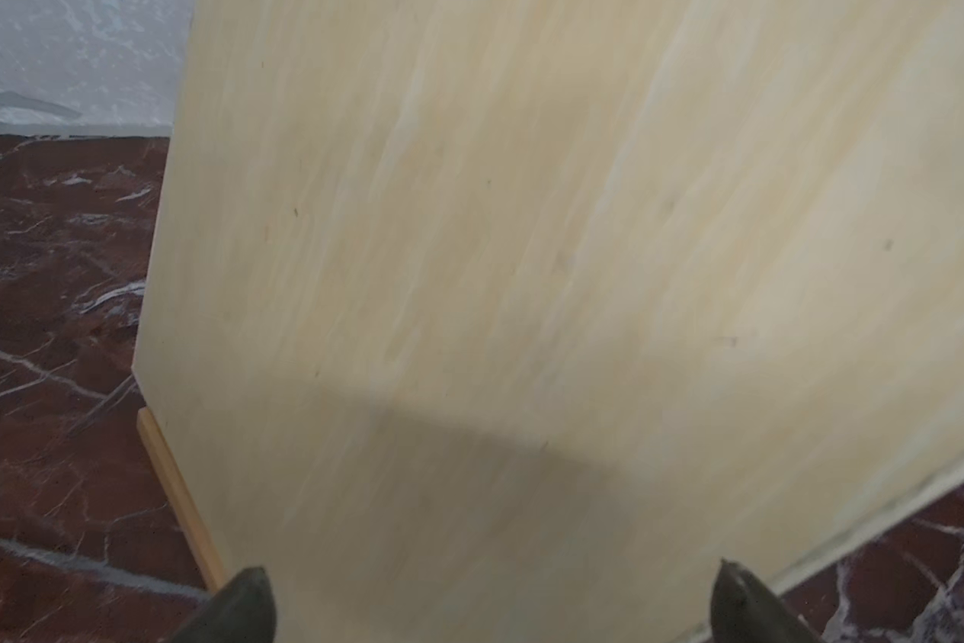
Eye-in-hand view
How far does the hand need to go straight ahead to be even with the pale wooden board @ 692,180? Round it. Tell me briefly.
2 in more.
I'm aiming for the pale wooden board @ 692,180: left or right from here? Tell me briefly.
My answer: right.
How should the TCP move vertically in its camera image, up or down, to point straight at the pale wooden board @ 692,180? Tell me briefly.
Direction: up.
